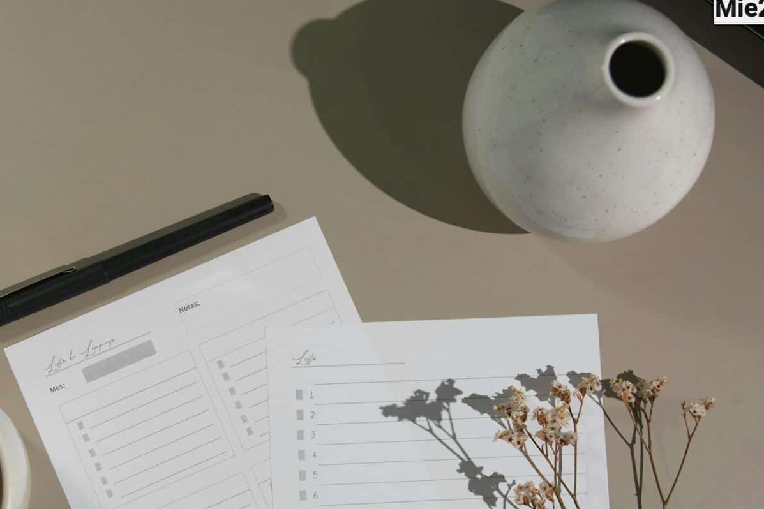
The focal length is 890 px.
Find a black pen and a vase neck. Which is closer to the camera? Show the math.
Black pen: pixel (120, 261), depth ≈ 39.1 cm
Vase neck: pixel (637, 69), depth ≈ 32.8 cm
Comparison: 32.8 < 39.1
Answer: vase neck
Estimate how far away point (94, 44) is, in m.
0.404
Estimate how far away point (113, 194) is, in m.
0.402
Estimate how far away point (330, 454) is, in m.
0.400
